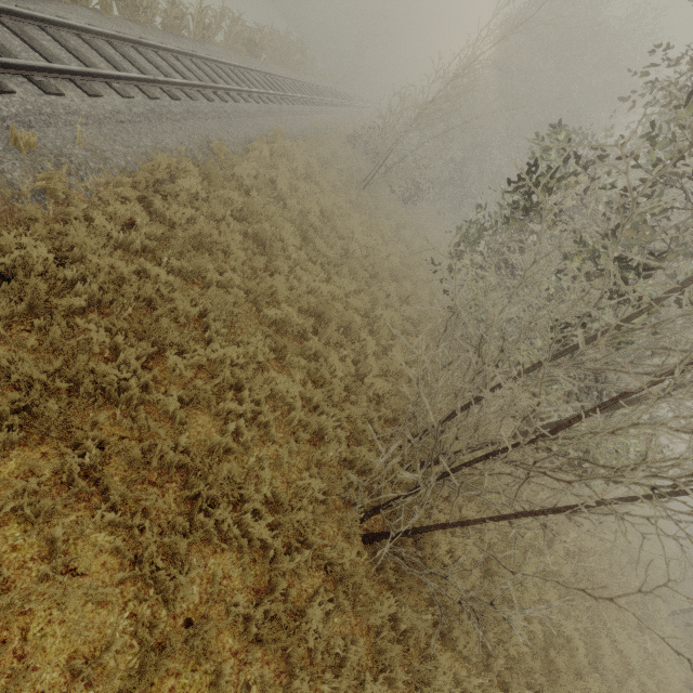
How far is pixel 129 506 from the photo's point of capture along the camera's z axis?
411cm

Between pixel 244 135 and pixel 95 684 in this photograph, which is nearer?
pixel 95 684

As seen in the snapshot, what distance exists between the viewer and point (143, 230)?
653 cm

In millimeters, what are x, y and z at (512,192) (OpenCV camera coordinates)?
(2974, -2761, 6199)

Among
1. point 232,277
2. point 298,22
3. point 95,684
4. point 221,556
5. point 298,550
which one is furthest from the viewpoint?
point 298,22

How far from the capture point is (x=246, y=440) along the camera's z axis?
5.40 meters

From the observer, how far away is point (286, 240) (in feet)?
32.1

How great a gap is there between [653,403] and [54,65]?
35.7ft

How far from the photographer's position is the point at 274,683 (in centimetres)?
400

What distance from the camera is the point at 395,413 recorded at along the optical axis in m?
8.37

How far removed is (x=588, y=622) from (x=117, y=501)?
9491mm

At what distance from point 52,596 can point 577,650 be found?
10.1 meters

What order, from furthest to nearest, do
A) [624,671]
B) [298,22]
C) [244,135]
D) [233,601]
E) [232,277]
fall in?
[298,22]
[244,135]
[624,671]
[232,277]
[233,601]

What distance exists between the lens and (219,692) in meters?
3.51

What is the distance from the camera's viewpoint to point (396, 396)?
8.09 meters

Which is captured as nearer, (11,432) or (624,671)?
(11,432)

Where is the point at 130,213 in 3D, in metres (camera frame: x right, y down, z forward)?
(-3.98, -2.44, 6.38)

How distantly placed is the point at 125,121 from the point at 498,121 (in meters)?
26.5

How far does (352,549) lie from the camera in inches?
224

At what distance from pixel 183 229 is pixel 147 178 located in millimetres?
1443

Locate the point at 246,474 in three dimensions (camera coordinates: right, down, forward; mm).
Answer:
(-1528, 1957, 5285)

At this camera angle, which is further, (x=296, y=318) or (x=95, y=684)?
(x=296, y=318)
